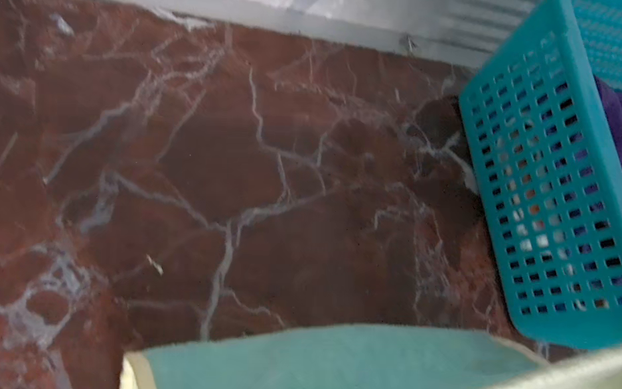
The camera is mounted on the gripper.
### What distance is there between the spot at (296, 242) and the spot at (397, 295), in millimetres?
Approximately 84 mm.

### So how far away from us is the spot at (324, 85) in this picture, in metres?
Approximately 0.35 m.

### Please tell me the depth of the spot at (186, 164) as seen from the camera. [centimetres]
Approximately 26 cm.

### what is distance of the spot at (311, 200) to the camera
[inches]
Approximately 12 in.

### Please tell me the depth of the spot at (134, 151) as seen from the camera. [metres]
Approximately 0.25 m.

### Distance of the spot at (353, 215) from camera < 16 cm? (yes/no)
No.

